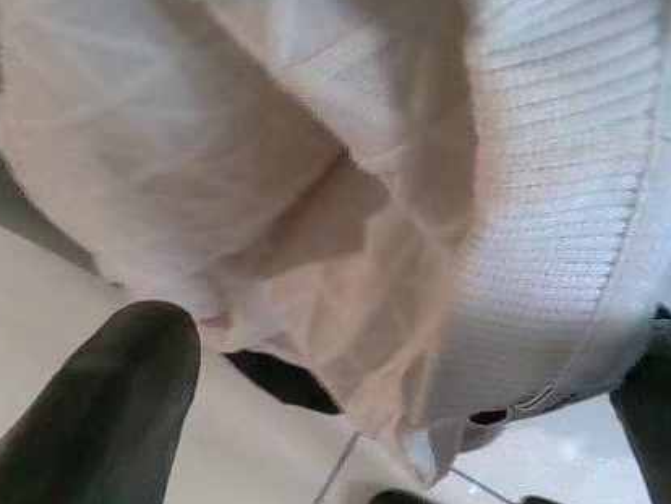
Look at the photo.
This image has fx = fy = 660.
(1) Is the point at column 506, row 313 in excess of 10cm from the lens? Reply YES or NO.
Solution: NO
(2) I'd like the distance from the camera to the point at column 438, row 367. I need it in centimeters.
Solution: 8.3cm
(3) If I'm looking through this camera, how far away is the point at column 506, row 258? I need it in centimeters.
Solution: 7.5cm
(4) I want to know how far the point at column 569, row 52 is from the camera. I need it in centimeters.
Solution: 6.6cm
